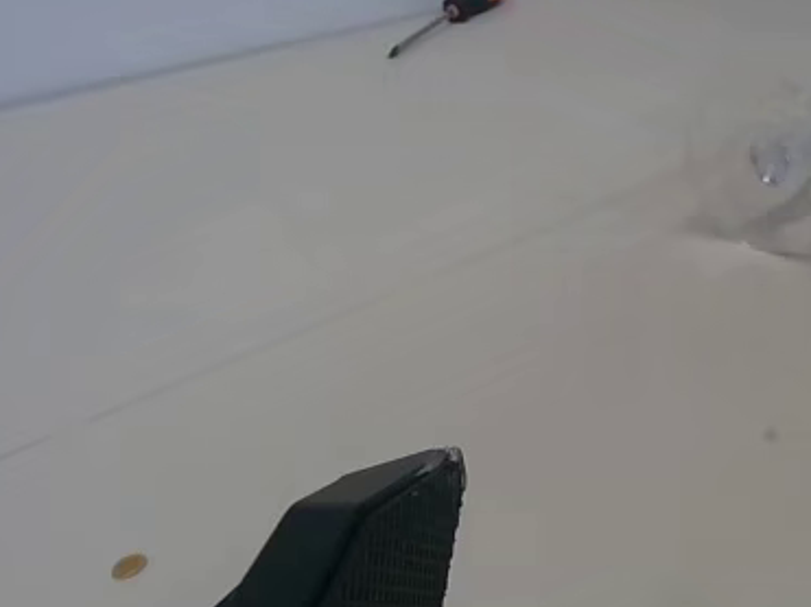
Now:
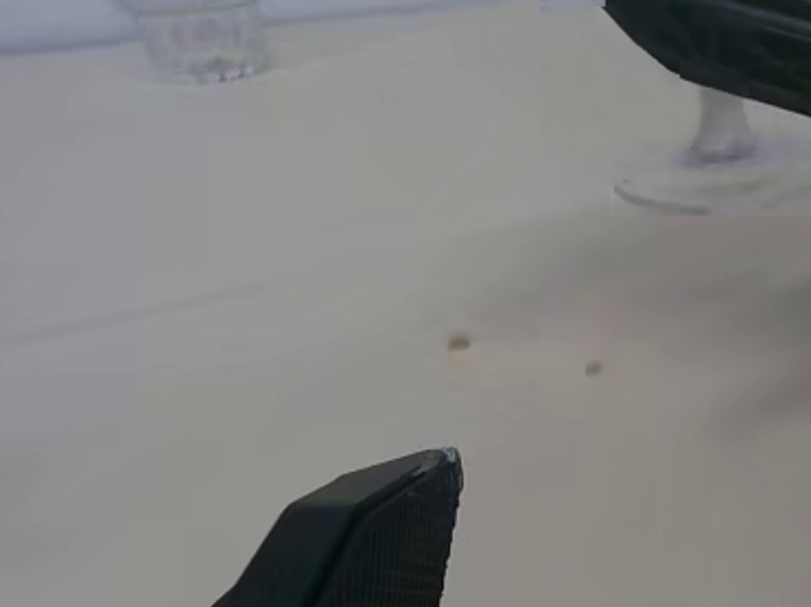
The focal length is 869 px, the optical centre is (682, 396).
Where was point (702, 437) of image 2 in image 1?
out of view
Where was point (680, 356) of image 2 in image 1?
hidden
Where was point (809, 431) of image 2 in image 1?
[624, 573]
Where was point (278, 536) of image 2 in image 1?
on the gripper
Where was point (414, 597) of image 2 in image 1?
on the gripper
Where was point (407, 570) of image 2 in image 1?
on the gripper
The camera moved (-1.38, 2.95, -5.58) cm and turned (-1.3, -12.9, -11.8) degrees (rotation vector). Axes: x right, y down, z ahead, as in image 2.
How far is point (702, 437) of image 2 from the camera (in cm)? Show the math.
Match in image 1: out of view, so can't triangulate
Depth ≈ 26.9 cm
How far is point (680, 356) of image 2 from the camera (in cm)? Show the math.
Match in image 1: hidden, so can't triangulate
Depth ≈ 30.3 cm
